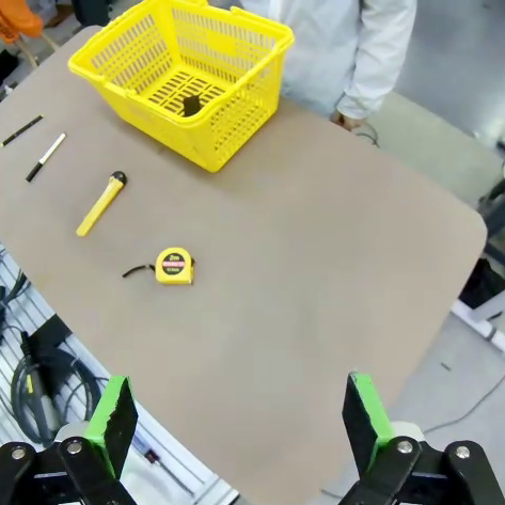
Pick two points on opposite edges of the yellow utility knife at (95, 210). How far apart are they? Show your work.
Actual size ≈ 14.3 cm
Endpoints: (78, 234), (123, 173)
Size in pixels = √((123 − 78)² + (234 − 173)²) = 76 px
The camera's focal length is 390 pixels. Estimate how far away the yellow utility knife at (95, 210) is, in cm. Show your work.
Depth = focal length × actual size ÷ size in pixels = 390 × 14.3 ÷ 76 = 73.4 cm
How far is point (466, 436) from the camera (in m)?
1.222
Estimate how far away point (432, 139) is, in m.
1.699
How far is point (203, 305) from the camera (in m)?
0.603
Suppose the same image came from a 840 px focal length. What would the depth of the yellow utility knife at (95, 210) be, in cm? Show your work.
Depth = focal length × actual size ÷ size in pixels = 840 × 14.3 ÷ 76 = 158.1 cm
